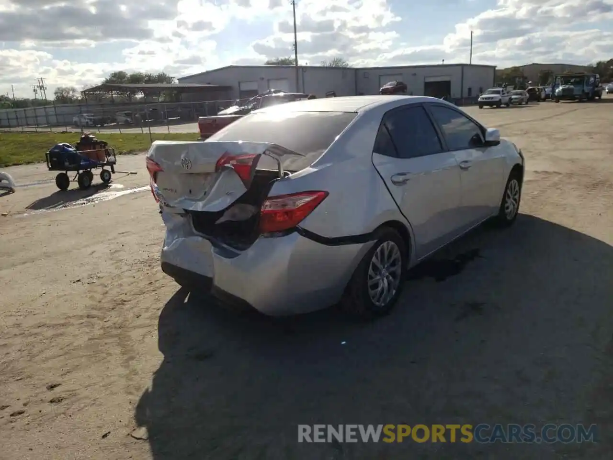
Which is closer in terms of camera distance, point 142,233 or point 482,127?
point 482,127

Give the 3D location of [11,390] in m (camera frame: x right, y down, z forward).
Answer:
(-1.96, 1.07, 3.22)

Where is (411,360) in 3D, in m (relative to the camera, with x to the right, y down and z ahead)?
(0.72, 0.89, 3.31)

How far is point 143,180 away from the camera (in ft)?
36.8

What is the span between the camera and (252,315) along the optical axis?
400cm

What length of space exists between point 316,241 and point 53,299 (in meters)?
2.85

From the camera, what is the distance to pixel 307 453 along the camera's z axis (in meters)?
2.53

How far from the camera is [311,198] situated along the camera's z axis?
127 inches

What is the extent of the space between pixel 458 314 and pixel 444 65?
6813 centimetres

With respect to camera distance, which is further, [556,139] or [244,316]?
[556,139]

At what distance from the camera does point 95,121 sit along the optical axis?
146ft

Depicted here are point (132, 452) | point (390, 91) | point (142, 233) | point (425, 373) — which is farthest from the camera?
point (390, 91)

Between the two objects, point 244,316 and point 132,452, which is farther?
point 244,316

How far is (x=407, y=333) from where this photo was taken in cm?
367

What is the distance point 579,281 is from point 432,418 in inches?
98.5

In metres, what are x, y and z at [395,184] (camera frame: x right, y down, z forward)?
(0.70, -0.36, 3.82)

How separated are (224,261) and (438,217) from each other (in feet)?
6.89

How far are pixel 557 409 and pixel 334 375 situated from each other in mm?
1321

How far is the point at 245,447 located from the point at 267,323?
4.59 feet

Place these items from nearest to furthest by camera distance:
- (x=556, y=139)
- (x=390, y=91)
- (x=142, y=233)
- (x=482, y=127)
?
1. (x=482, y=127)
2. (x=142, y=233)
3. (x=556, y=139)
4. (x=390, y=91)

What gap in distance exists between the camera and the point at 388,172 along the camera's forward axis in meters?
3.79

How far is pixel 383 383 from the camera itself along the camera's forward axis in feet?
10.1

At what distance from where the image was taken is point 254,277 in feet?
10.6
